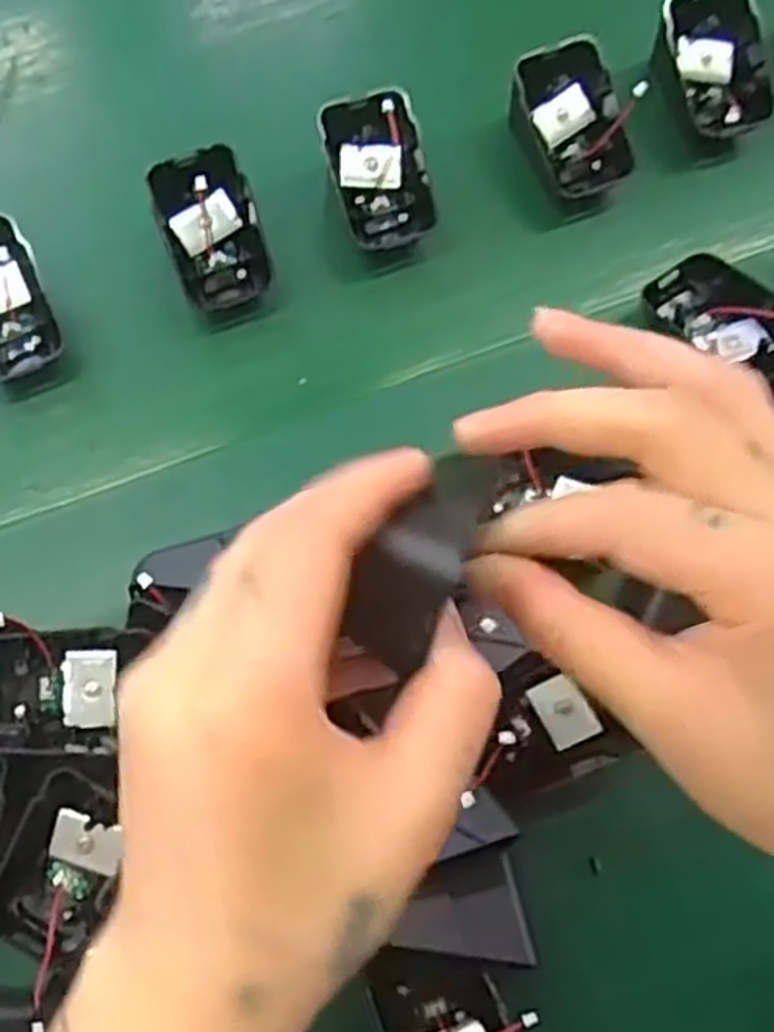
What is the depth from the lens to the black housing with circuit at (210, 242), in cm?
44.3
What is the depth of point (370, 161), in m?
0.43
